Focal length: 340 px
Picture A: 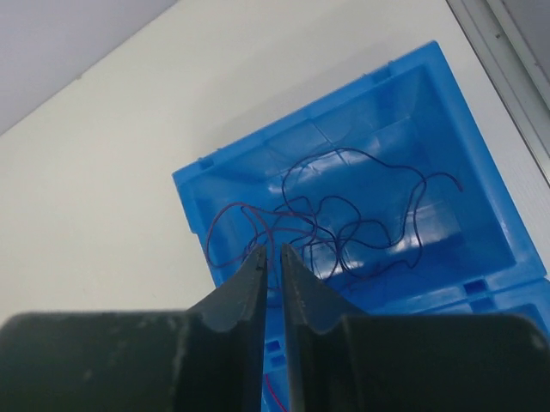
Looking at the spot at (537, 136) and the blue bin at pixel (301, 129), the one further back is the spot at (537, 136).
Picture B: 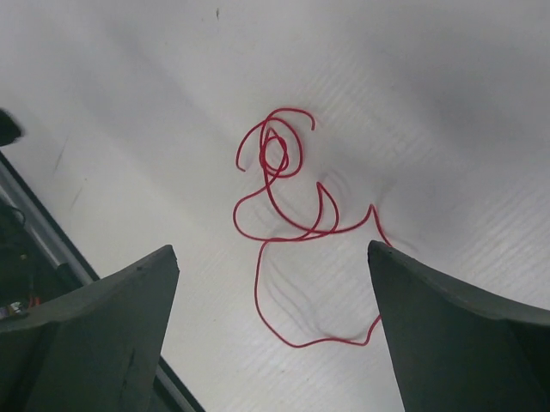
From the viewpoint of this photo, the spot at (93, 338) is 8.0 centimeters away.
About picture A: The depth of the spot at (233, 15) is 36.6 centimeters.
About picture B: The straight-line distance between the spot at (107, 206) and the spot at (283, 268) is 18.7 centimeters.
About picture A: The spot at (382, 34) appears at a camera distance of 31.6 centimeters.
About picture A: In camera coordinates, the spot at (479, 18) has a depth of 30.9 centimeters.
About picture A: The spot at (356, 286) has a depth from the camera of 30.9 centimeters.
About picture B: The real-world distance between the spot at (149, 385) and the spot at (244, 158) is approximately 16.4 centimeters.
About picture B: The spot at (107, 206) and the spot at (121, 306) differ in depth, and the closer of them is the spot at (121, 306).
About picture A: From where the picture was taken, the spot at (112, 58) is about 41.9 centimeters away.
